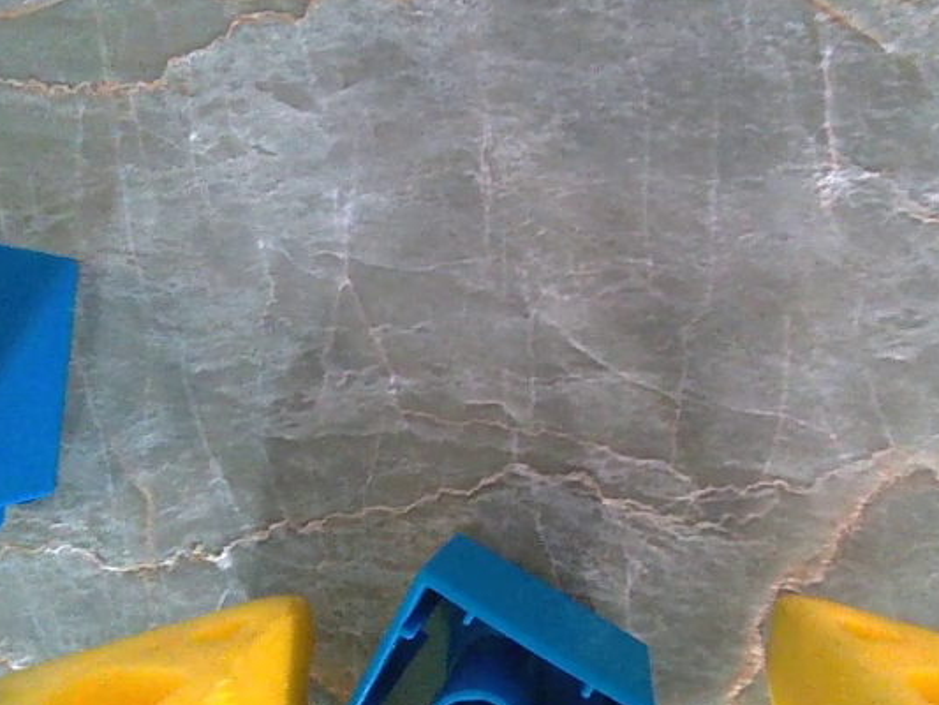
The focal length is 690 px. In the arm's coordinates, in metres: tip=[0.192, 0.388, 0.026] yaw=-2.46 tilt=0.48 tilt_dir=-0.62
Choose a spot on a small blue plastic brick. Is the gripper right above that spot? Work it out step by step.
Small blue plastic brick: pixel (501, 690)
Spot straight below the gripper: (543, 630)
Error right in the image ≈ -0.003 m
Error up in the image ≈ -0.002 m
Image right, in the arm's axes = (cos(yaw), sin(yaw)) = (cos(-2.46), sin(-2.46)) = (-0.777, -0.630)
Image up, in the arm's axes = (-sin(yaw), cos(yaw)) = (0.630, -0.777)
Move = error right * image right + error up * image up = -0.003 * (-0.777, -0.630) + (-0.002) * (0.630, -0.777) = (0.001, 0.003) m
New position = tip + move = (0.192, 0.388) + (0.001, 0.003) = (0.193, 0.391) m
Length of the move = sqrt(0.001^2 + 0.003^2) = 0.003 m
Lined up (within 0.02 m)? 0.003 < 0.02, so yes
